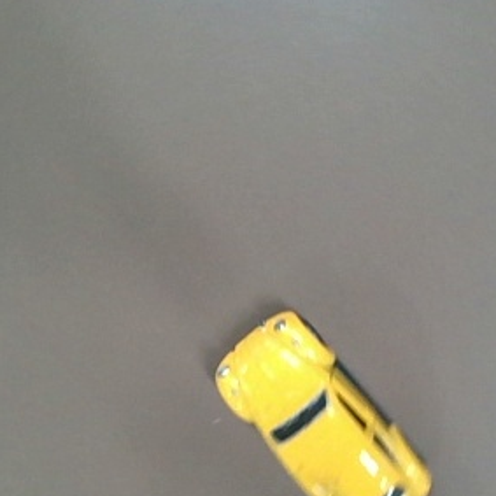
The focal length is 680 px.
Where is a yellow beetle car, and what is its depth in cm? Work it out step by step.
Pixel: (283, 381)
Opposite edges: (284, 465), (364, 395)
Apparent size = √((364 − 284)² + (465 − 395)²) = 106 px
Real size ≈ 4.6 cm
Distance = focal length × real size ÷ apparent size = 680 × 4.6 ÷ 106 = 29.5 cm
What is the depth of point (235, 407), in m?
0.28
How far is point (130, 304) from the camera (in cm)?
30.1
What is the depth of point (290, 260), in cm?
29.3
